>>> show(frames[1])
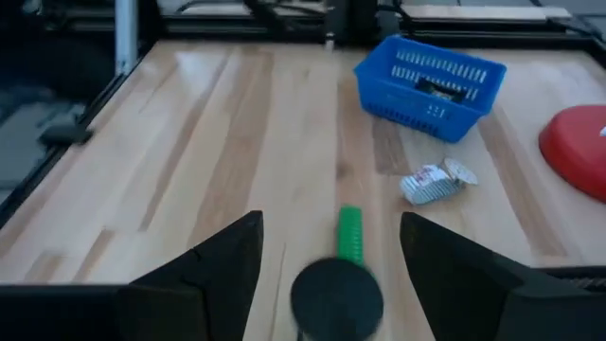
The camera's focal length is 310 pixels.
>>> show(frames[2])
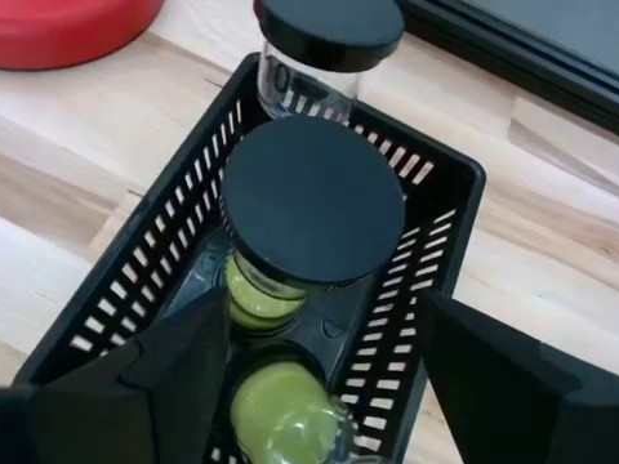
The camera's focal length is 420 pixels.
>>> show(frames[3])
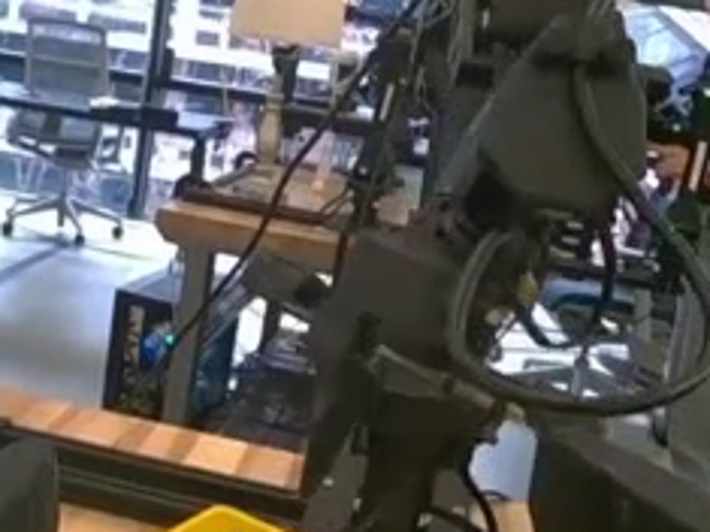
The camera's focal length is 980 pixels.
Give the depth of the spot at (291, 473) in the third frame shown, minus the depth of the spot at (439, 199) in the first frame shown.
53.0 cm
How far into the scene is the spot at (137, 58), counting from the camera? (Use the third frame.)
462.3 cm
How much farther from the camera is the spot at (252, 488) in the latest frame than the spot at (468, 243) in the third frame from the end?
69.6 cm
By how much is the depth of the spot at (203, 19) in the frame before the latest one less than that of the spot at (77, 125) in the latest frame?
444.4 cm
